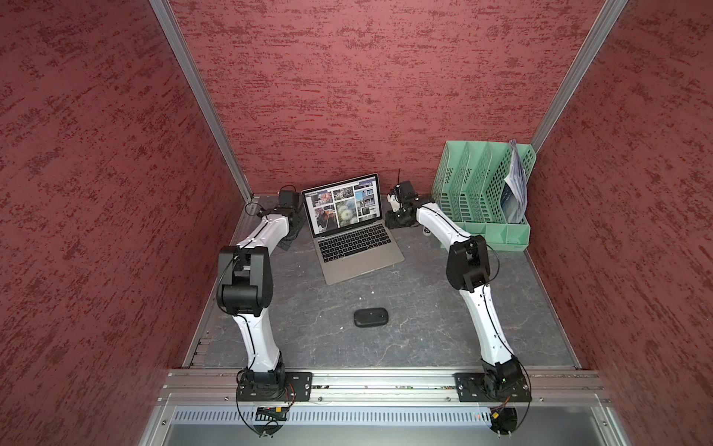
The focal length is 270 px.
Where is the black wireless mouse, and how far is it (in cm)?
(367, 316), 86.8 cm
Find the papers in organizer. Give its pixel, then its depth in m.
(514, 196), 0.962 m
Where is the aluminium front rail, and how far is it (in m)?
(346, 388), 0.771 m
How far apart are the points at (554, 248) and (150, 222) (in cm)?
126.2
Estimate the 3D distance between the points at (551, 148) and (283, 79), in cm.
96.5
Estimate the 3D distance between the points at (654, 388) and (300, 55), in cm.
125.7
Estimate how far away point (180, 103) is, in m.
0.81
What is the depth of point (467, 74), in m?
0.86
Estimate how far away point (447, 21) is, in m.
0.74
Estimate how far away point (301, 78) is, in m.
0.87
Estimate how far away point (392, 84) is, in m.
0.88
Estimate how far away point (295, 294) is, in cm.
93.0
